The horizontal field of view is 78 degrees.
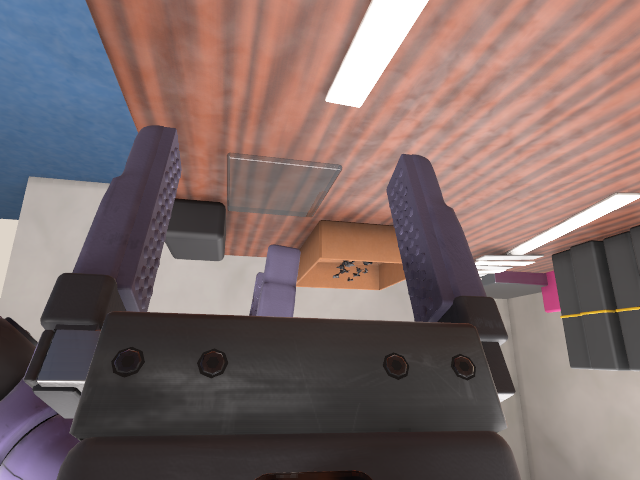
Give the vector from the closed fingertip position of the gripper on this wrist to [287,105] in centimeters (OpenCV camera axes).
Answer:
(-3.5, -15.6, 40.4)

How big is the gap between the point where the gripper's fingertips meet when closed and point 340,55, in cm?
36.6

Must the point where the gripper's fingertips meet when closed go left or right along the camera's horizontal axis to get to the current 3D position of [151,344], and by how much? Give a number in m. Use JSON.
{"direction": "left", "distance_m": 0.018}

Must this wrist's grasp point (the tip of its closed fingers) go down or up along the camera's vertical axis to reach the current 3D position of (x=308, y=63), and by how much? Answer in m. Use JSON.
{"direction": "up", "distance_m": 0.179}

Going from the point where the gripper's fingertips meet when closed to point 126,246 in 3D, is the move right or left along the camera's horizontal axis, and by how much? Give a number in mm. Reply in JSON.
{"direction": "left", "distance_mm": 34}

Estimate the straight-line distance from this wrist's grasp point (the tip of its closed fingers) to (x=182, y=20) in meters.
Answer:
0.358

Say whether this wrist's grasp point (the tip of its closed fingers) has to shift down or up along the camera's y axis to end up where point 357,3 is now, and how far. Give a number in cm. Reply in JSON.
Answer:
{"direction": "up", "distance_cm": 20.2}

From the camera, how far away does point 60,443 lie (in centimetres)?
23.4

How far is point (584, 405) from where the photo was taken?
91.89 inches

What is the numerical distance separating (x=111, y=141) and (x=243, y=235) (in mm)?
1434

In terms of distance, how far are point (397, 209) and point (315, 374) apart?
0.239ft

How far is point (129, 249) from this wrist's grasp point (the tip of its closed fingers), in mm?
59

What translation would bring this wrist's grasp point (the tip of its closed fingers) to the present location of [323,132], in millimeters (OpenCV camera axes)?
(15, -137, 468)

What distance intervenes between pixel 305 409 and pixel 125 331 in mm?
32

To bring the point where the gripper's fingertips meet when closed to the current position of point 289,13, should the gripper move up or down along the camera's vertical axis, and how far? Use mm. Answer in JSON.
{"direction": "up", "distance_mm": 198}

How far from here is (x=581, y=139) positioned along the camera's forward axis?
0.612 m

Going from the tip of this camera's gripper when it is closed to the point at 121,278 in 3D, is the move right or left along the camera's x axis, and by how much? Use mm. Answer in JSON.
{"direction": "left", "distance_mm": 32}

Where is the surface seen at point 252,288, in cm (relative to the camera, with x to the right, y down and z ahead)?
(-45.3, 32.5, 263.5)

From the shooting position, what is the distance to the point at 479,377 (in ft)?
0.233

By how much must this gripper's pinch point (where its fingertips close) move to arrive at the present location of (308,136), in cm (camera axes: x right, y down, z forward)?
(-0.8, -13.4, 47.9)
